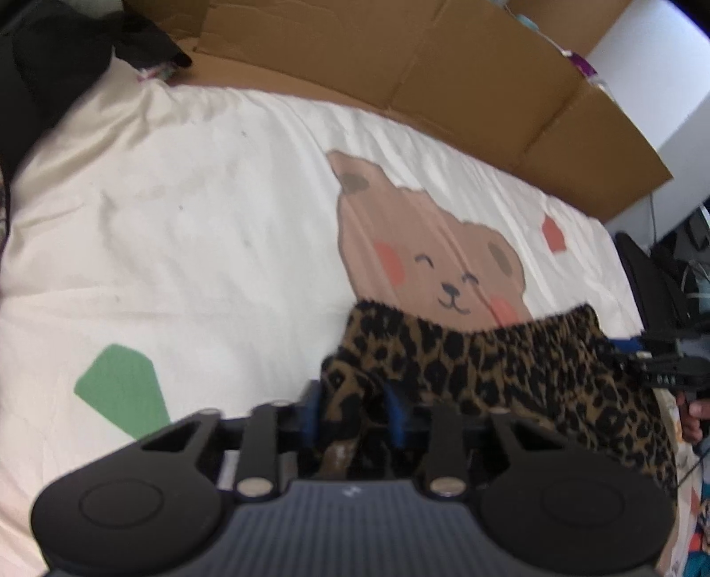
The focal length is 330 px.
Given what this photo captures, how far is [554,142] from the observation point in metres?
0.41

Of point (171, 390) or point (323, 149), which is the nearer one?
point (171, 390)

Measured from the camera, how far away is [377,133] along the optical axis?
363 millimetres

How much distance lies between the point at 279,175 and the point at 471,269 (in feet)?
0.63

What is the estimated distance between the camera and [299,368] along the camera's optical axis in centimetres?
18.4

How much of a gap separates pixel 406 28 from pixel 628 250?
0.56 metres

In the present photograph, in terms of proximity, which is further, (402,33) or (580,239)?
(580,239)

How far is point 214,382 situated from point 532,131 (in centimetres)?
52.8

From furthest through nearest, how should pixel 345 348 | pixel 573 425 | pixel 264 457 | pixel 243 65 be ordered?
pixel 243 65 → pixel 573 425 → pixel 345 348 → pixel 264 457

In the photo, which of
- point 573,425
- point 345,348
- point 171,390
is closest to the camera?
point 171,390

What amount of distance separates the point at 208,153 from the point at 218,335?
164 millimetres

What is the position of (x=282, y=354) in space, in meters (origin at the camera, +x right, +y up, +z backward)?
(-0.042, -0.027, -0.183)

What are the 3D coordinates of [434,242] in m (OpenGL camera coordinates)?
(0.072, 0.059, -0.297)

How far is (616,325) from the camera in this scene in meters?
0.41

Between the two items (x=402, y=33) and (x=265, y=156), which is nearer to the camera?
(x=265, y=156)

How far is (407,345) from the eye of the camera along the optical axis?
20.3 cm

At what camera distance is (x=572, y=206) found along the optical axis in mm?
484

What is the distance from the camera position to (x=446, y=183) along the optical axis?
14.76 inches

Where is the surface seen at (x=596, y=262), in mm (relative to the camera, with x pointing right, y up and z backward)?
(413, 75, -460)

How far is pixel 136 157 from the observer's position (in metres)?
0.20

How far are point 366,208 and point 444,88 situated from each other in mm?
297

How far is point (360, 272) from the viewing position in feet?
0.78

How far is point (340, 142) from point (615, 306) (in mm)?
503
